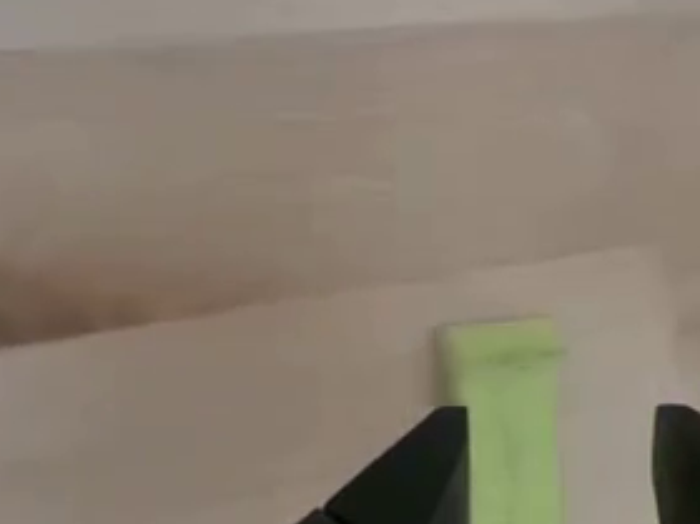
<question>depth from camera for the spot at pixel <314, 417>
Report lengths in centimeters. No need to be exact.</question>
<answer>15 cm</answer>
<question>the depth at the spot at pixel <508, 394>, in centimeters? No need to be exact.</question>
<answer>15 cm</answer>
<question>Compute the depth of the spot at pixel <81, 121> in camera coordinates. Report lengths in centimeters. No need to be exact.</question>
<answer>14 cm</answer>
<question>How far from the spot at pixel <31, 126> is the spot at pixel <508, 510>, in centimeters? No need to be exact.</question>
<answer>11 cm</answer>
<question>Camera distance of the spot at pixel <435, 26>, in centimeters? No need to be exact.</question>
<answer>16 cm</answer>
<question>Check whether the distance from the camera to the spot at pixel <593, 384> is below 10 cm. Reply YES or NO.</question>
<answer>NO</answer>
